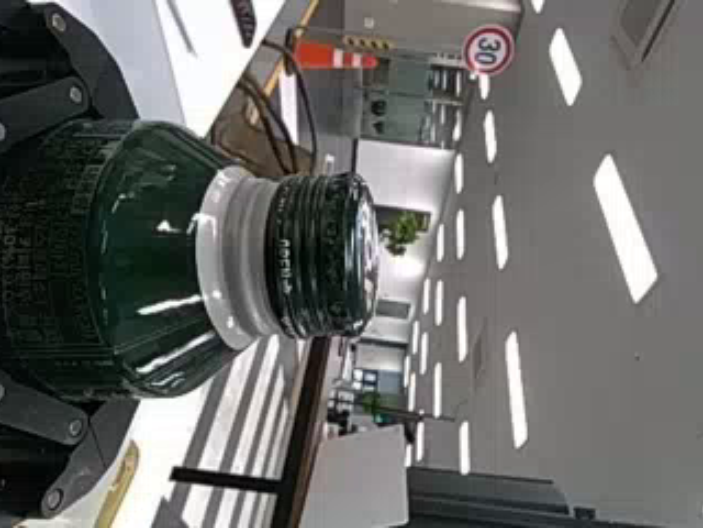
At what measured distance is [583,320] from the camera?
3701 mm

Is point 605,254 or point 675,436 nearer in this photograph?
point 675,436

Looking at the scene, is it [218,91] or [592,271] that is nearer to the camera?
[218,91]

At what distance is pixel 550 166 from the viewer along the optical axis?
491.2 cm

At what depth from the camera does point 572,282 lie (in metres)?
3.991

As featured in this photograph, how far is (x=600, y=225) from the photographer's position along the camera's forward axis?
358.6cm

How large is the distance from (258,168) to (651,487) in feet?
9.028

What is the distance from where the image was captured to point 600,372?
332.8 cm

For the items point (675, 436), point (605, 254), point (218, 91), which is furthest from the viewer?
point (605, 254)

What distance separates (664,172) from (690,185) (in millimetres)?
297

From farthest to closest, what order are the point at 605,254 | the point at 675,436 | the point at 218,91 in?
the point at 605,254
the point at 675,436
the point at 218,91

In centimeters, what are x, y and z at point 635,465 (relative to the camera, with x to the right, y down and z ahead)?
(171.8, 121.6, 277.9)

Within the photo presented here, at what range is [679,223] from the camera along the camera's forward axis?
8.577 feet

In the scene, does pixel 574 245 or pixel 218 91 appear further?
pixel 574 245

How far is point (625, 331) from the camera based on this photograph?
10.138 feet

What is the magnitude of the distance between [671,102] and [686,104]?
0.551 ft

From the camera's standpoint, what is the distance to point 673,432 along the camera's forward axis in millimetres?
2490

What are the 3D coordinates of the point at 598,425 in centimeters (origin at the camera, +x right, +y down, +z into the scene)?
(174.5, 114.1, 326.6)

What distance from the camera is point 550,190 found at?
4806mm

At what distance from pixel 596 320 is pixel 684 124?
58.53 inches

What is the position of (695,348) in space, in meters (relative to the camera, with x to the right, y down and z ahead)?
(1.801, 0.444, 2.394)

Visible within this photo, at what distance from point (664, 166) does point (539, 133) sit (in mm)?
2742

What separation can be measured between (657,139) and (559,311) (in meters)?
1.725
